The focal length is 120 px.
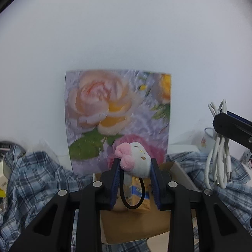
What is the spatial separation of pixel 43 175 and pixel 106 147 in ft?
0.68

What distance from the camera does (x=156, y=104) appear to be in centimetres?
32.2

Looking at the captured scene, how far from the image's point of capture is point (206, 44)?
0.32 metres

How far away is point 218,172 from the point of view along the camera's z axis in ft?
0.21

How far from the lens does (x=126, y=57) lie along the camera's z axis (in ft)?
1.02

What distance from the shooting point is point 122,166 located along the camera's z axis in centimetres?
10.4

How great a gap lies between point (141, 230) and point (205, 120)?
0.54 meters

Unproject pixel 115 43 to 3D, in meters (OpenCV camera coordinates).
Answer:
(-0.035, -0.237, 0.284)

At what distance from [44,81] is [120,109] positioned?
0.823 ft

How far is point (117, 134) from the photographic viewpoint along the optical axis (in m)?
0.32

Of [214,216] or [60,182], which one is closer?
[214,216]

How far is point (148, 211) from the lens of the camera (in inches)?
8.57

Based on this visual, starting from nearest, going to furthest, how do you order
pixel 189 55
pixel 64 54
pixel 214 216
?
1. pixel 214 216
2. pixel 64 54
3. pixel 189 55

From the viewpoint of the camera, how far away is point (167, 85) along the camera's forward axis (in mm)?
318

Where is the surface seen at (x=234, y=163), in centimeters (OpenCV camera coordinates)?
(44.6, 15.2, 31.9)

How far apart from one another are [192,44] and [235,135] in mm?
438

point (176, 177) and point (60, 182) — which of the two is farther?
point (176, 177)
